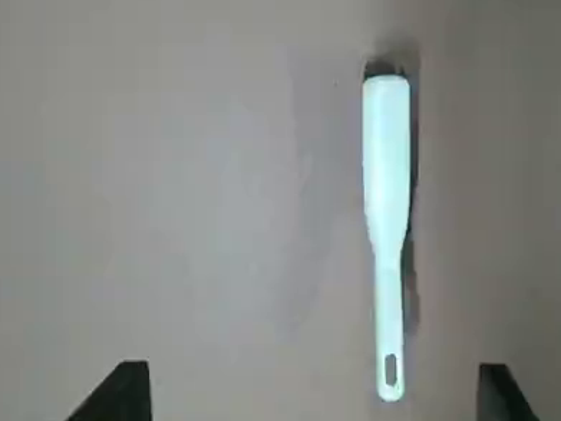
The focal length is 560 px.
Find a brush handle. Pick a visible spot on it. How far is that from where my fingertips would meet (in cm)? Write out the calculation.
Where the fingertips would meet: at (317, 372), depth ~ 15.6 cm
Brush handle: at (388, 94), depth ~ 44.1 cm
Forward = object depth - fingertip depth = 44.1 - 15.6 = 28.5 cm
Right of the fingertips ~ 4.1 cm
Down from the fingertips ~ -12.8 cm
Distance = sqrt(forward**2 + right**2 + down**2) = sqrt(28.5**2 + 4.1**2 + (-12.8)**2) = 31.5 cm
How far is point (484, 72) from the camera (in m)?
0.48
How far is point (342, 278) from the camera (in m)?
0.53
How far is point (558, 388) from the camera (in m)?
0.56
